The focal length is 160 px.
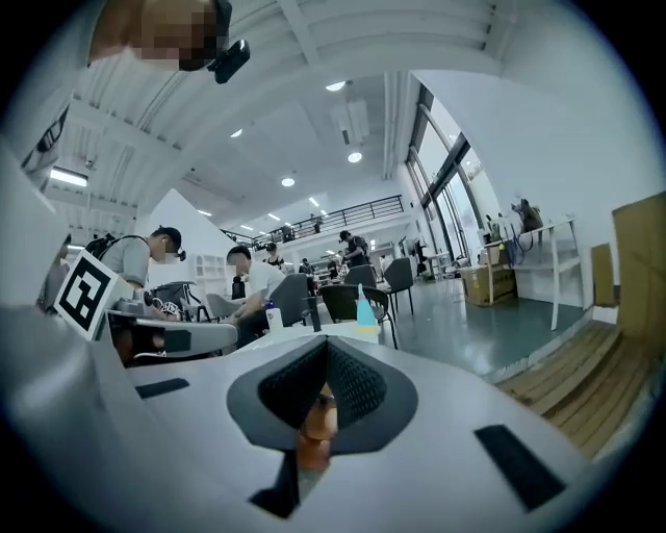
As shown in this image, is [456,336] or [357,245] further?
[357,245]

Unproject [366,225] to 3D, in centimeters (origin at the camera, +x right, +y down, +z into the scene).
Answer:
(147.6, -142.8, 621.1)

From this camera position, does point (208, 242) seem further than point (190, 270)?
Yes

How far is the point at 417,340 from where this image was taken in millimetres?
1263

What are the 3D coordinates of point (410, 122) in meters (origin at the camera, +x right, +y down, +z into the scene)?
(2.235, -3.862, 3.247)

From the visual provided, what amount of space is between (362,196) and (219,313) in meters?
6.714

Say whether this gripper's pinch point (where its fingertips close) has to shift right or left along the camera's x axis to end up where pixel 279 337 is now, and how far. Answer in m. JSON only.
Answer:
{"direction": "left", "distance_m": 0.262}

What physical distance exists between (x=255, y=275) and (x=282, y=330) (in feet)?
2.103

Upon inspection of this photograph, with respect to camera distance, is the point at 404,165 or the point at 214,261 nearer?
the point at 214,261

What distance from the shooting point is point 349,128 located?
4031 mm

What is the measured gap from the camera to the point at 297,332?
792 millimetres

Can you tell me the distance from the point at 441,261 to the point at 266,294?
4.771 meters

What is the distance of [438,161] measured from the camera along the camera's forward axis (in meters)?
3.033

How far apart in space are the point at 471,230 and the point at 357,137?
176.21 inches

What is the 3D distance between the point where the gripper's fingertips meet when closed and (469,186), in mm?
3785

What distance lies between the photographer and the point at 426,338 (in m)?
1.253

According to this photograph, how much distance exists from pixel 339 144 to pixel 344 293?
585.3 cm

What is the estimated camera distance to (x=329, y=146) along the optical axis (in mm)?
4925

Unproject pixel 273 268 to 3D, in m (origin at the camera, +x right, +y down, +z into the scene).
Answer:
(-0.509, 0.068, 1.343)

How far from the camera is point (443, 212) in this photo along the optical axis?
11.874ft

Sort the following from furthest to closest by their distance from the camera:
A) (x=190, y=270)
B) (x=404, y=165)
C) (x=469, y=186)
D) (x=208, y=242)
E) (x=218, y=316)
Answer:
(x=404, y=165), (x=208, y=242), (x=190, y=270), (x=469, y=186), (x=218, y=316)

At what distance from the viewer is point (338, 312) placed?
107.8 cm

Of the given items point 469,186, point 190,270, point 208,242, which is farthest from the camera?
point 208,242

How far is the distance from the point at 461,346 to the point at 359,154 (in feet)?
20.135

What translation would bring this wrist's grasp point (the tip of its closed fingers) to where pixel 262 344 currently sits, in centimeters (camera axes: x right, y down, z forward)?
(-32.7, 36.0, 58.0)

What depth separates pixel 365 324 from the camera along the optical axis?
65.7 centimetres

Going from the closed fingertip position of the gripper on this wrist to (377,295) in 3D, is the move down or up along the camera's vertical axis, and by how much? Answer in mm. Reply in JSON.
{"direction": "down", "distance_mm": 174}
